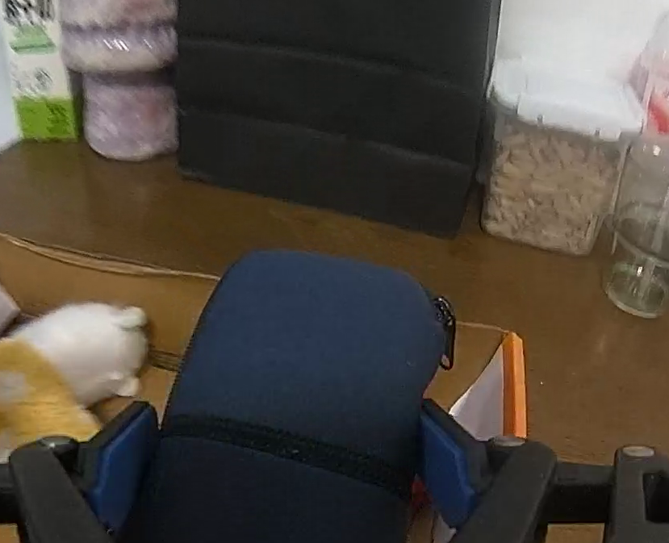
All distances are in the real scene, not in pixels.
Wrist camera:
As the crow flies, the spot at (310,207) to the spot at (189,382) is 0.374 metres.
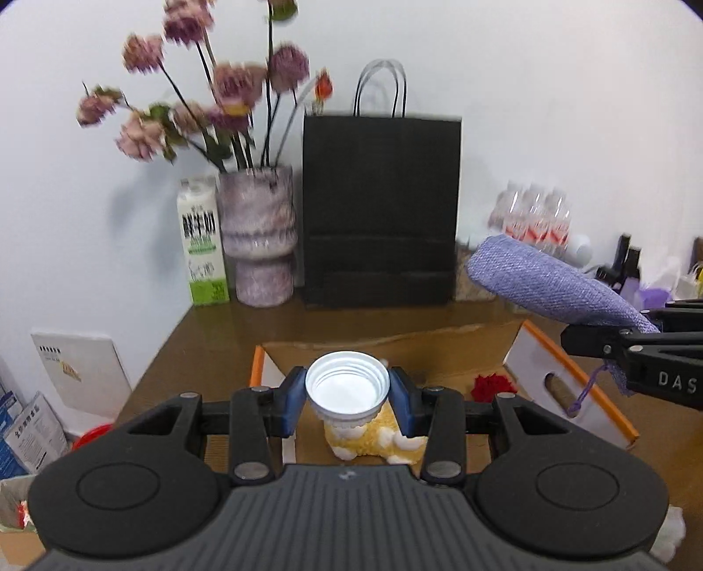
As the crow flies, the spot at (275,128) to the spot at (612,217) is 0.826 metres.
